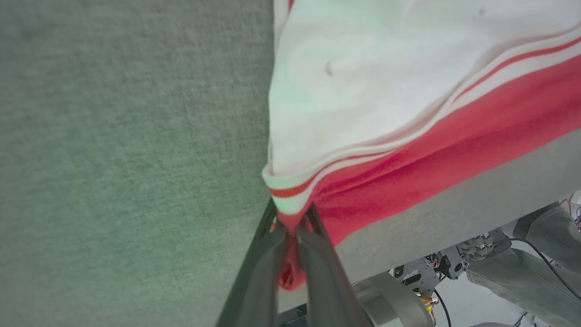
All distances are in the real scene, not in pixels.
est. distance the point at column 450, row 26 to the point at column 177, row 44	9.3 cm
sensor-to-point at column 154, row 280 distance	10.6 cm
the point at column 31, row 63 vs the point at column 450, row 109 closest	The point at column 31, row 63
